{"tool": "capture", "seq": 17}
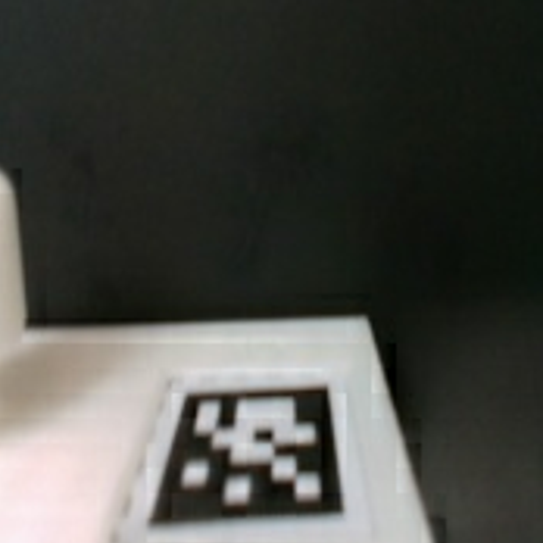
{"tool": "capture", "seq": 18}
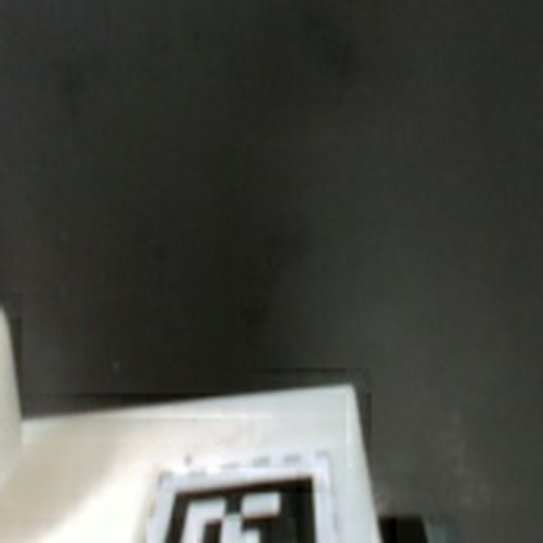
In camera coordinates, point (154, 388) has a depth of 14 centimeters.
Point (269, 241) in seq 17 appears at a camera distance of 9 centimeters.
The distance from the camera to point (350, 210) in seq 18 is 13 centimeters.
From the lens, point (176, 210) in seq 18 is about 13 centimeters away.
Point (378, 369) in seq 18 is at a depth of 14 centimeters.
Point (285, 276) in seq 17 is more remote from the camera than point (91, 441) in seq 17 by 2 centimeters.
